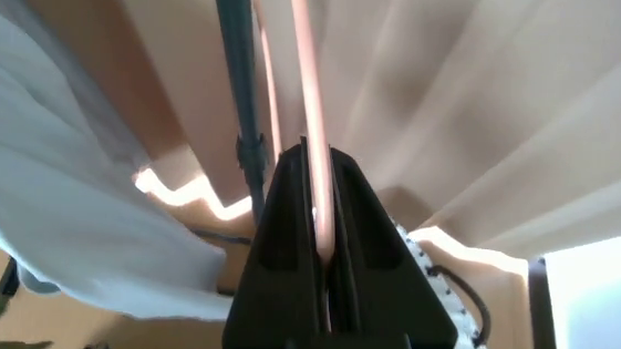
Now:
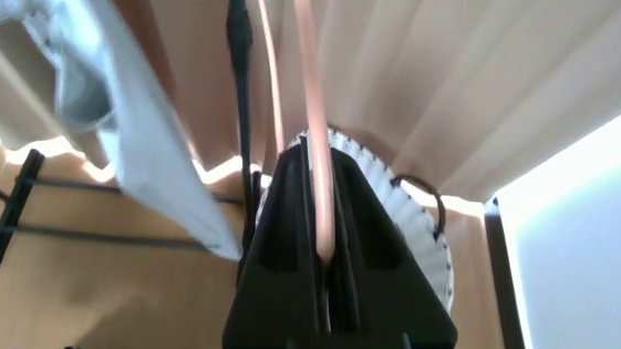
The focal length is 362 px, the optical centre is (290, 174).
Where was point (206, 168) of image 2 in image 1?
[224, 204]
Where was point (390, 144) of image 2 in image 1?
[429, 201]
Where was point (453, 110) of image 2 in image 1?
[507, 183]
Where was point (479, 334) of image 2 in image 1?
out of view
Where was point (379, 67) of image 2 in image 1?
[424, 139]
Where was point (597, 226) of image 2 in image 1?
out of view
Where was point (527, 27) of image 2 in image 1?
[618, 119]
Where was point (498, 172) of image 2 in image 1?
[550, 237]
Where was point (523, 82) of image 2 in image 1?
[599, 168]
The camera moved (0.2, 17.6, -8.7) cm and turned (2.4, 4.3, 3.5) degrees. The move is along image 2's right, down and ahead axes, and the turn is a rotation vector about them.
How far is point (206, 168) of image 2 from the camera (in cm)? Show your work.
Same point in image 1: (224, 204)
Lens distortion: small
With the camera's turn undone = (224, 204) rotated by (-2.4, -4.3, -3.5) degrees = (198, 225)
Parallax in y = 225 - 168 = 57 px
Pixels from centre = 225 - 174 = 51 px
Depth = (focal length * move down - pixels from centre * move ahead) / parallax = (362 * 17.6 - 51 * (-8.7)) / 57 = (6371.2 - (-443.7)) / 57 = 6814.9 / 57 = 119.6 cm
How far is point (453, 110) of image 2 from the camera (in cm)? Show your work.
Same point in image 1: (507, 183)
Lens distortion: small
With the camera's turn undone = (507, 183) rotated by (-2.4, -4.3, -3.5) degrees = (472, 186)
Parallax in y = 186 - 110 = 76 px
Pixels from centre = 186 - 174 = 12 px
Depth = (focal length * move down - pixels from centre * move ahead) / parallax = (362 * 17.6 - 12 * (-8.7)) / 76 = (6371.2 - (-104.4)) / 76 = 6475.6 / 76 = 85.2 cm
